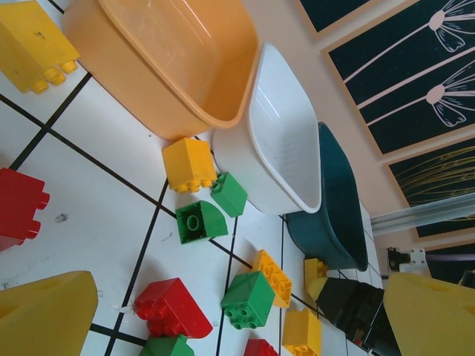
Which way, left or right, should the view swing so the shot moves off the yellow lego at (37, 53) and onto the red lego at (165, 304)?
right
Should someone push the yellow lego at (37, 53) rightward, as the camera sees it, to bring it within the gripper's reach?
yes
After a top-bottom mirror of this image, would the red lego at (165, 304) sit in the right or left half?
left
